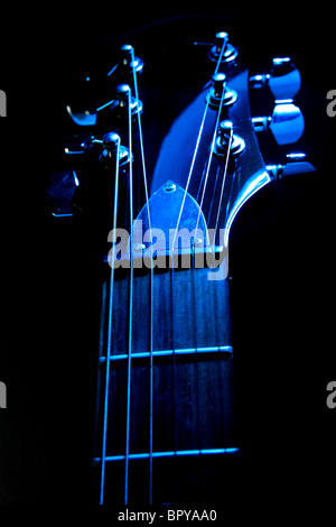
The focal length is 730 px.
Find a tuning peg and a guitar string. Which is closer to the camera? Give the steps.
Tuning peg: at (279, 79), depth ≈ 32.3 cm
Guitar string: at (151, 280), depth ≈ 27.3 cm
Depths: 27.3 < 32.3
Closer: guitar string
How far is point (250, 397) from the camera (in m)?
0.29
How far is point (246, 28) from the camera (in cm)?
35.8
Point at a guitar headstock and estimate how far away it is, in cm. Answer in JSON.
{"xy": [177, 148], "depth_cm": 30.9}
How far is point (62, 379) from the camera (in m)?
0.31
